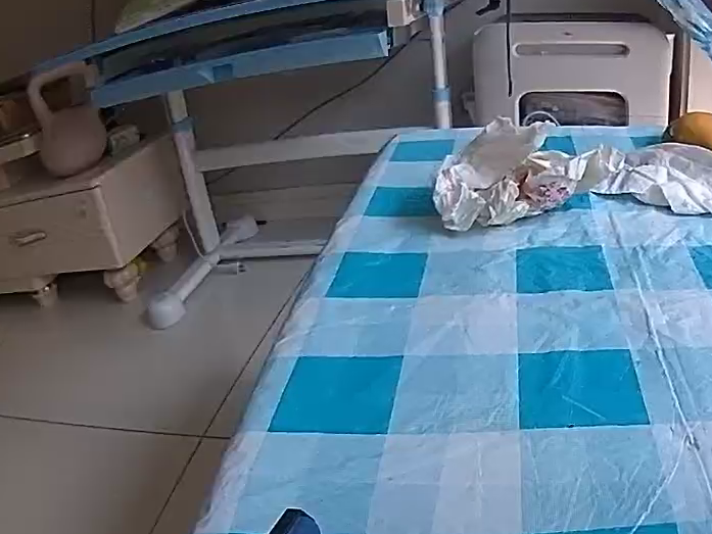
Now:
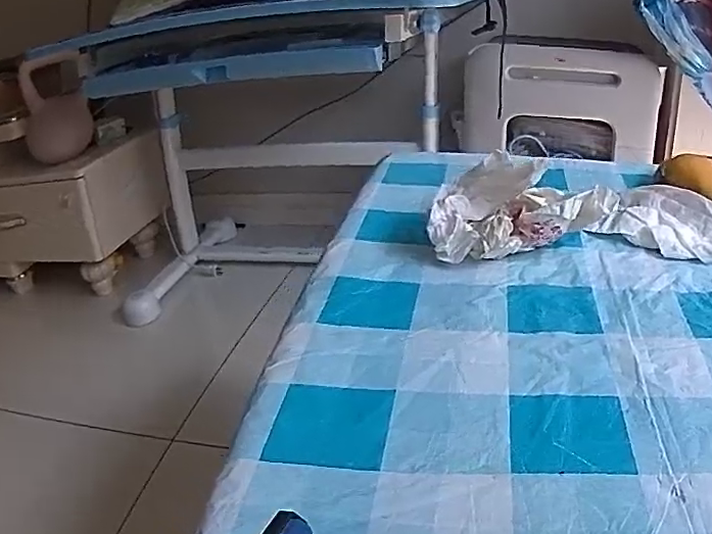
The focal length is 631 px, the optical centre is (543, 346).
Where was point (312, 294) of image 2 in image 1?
[320, 271]
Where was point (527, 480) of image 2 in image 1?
[535, 435]
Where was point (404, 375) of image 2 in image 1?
[411, 341]
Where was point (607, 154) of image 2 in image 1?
[620, 124]
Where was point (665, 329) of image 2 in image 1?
[676, 282]
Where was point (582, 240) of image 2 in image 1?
[591, 201]
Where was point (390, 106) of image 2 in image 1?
[401, 92]
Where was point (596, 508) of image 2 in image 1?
[606, 460]
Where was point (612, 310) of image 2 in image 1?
[622, 267]
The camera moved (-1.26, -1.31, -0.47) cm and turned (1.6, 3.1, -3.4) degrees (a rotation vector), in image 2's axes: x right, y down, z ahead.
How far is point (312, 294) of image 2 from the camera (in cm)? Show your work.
Same point in image 1: (320, 271)
Lens distortion: too large to triangulate
Estimated depth ≈ 37.0 cm
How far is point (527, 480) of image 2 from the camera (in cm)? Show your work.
Same point in image 1: (535, 435)
Lens distortion: small
Without the rotation = (535, 435) rotated by (-1.6, -3.1, 3.4) degrees = (495, 452)
Disparity in x = 495 - 527 = -32 px
Pixels from centre = 495 - 543 = -48 px
Depth = (focal length · move right - pixels from centre · move ahead) / disparity = (631 · (-1.26) - (-48) · (-0.47)) / (-32) = (-795.06 - 22.56) / (-32) = -817.62 / (-32) = 25.6 cm
